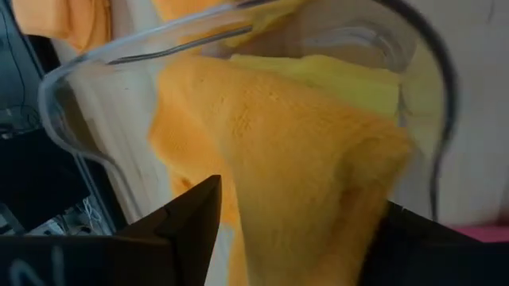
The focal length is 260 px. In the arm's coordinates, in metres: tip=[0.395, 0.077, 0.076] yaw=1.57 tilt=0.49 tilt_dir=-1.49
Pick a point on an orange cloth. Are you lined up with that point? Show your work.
Orange cloth: pixel (302, 159)
Going straight down, the gripper lands at: (280, 190)
Error right in the picture ≈ 0.014 m
Error up in the picture ≈ 0.025 m
Picture right, in the arm's axes = (cos(yaw), sin(yaw)) = (cos(1.57), sin(1.57)) = (0.001, 1.000)
Picture up, in the arm's axes = (-sin(yaw), cos(yaw)) = (-1.000, 0.001)
Move = error right · picture right + error up · picture up = 0.014 · (0.001, 1.000) + 0.025 · (-1.000, 0.001) = (-0.025, 0.014) m
New position = tip + move = (0.395, 0.077) + (-0.025, 0.014) = (0.370, 0.091) m
Length of the move = √((-0.025)² + 0.014²) = 0.029 m
Lined up (within 0.02 m)? 0.029 ≥ 0.02, so no
